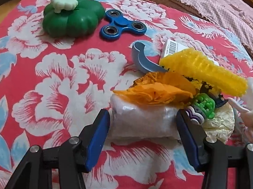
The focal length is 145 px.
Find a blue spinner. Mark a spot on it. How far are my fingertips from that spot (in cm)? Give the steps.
Where the fingertips would meet: at (144, 112), depth ~ 13.1 cm
Blue spinner: at (123, 28), depth ~ 19.8 cm
Forward = object depth - fingertip depth = 19.8 - 13.1 = 6.7 cm
Right of the fingertips ~ -3.0 cm
Down from the fingertips ~ -10.2 cm
Straight-line distance = sqrt(forward**2 + right**2 + down**2) = sqrt(6.7**2 + (-3.0)**2 + (-10.2)**2) = 12.6 cm
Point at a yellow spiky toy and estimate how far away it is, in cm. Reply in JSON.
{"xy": [203, 70], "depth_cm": 10.8}
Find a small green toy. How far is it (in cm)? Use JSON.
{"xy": [204, 107], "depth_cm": 11.4}
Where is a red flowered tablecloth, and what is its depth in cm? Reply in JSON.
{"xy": [52, 84], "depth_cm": 12.7}
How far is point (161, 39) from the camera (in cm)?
22.1
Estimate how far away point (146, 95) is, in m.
0.103
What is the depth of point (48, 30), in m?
0.148
